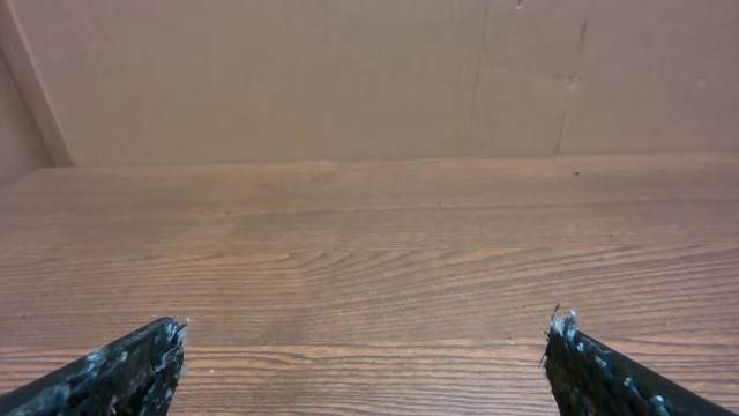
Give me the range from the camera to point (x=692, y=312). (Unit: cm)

It's about 31.7 cm away.

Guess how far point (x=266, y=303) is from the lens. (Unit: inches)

Close to 13.4 in.

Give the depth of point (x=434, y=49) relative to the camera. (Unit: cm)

It's 54.3 cm away.

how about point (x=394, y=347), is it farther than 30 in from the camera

nope

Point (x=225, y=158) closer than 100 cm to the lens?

yep

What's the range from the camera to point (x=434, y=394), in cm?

I'd say 26.0 cm.

